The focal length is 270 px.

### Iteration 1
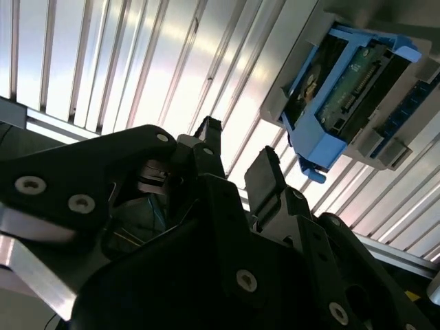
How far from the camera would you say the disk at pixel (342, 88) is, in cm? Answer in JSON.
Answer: {"result_cm": 21.4}

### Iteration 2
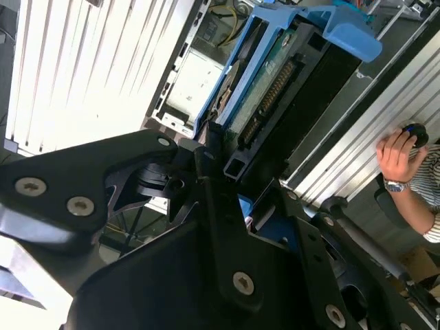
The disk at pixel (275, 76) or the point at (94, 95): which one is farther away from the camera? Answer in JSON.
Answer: {"result": "point at (94, 95)"}
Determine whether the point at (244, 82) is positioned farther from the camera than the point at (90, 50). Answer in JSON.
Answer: {"result": false}
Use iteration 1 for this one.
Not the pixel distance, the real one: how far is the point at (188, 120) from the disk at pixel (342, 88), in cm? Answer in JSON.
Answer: {"result_cm": 21.8}
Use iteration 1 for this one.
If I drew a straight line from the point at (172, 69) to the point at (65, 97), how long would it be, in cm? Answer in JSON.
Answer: {"result_cm": 15.6}
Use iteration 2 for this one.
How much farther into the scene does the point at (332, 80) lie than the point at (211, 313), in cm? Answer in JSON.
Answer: {"result_cm": 4.3}
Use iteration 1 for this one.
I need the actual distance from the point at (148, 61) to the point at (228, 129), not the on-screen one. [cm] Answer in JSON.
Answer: {"result_cm": 13.7}
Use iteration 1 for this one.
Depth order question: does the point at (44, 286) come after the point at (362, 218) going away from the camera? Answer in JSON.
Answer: {"result": false}
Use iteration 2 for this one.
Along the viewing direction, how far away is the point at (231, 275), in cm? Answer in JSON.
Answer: {"result_cm": 6.8}
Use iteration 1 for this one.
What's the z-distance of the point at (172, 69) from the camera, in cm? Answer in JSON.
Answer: {"result_cm": 34.5}
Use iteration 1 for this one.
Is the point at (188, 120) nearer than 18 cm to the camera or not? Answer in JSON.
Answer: {"result": false}
